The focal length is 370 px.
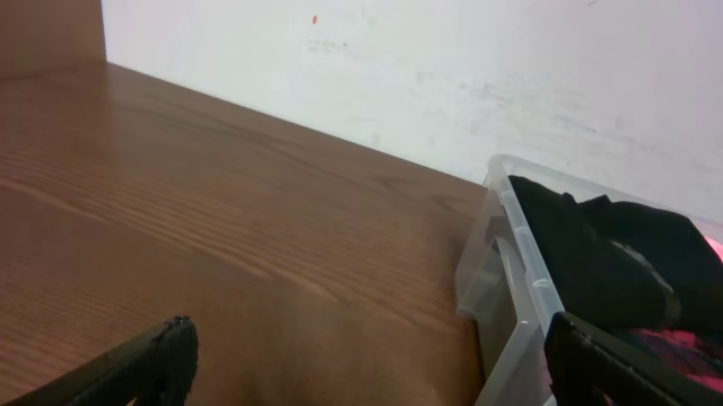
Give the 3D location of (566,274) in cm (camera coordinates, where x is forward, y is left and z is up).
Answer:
(22.9, -12.7, -4.5)

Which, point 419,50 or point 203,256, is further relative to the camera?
point 419,50

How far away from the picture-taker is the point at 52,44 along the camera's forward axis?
53.8 cm

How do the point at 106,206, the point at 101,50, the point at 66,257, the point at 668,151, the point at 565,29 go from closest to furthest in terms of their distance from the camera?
the point at 66,257, the point at 106,206, the point at 565,29, the point at 668,151, the point at 101,50

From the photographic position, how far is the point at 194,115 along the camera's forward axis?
545 mm

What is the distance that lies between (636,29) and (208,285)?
58.5 cm

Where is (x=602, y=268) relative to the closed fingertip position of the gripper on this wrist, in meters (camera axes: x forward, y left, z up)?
(0.141, -0.156, -0.009)

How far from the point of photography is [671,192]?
1.844ft

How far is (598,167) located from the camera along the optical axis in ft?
1.851

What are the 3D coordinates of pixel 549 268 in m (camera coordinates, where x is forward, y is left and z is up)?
(0.228, -0.116, -0.041)

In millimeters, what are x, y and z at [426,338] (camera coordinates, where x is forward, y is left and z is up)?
(316, -54, -117)

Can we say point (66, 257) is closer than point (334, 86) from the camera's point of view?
Yes

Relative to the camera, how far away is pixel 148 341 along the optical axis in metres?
0.079

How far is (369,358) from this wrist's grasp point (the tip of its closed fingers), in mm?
209

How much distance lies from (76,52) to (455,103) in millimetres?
601

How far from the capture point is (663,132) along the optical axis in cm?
52.1

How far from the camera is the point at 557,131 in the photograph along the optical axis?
0.549 metres

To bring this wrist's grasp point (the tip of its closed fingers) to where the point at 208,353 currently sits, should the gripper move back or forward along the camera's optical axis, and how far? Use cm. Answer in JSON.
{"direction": "forward", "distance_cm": 15.8}

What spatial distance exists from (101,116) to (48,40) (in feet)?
0.590

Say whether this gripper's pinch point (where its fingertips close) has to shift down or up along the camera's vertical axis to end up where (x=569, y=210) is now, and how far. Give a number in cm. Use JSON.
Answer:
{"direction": "up", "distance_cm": 2.8}

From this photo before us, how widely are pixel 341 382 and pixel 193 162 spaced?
0.318m

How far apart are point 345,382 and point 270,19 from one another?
514mm

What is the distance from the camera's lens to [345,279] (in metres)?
0.350

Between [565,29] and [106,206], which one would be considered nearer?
[106,206]

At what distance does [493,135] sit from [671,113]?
23.9 centimetres

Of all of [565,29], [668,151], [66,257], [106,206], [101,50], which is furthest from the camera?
[101,50]

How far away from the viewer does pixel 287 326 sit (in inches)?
11.37
